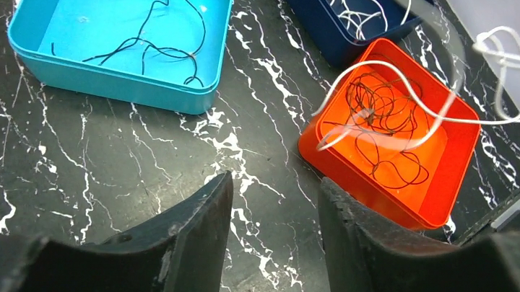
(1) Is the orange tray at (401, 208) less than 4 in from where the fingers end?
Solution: No
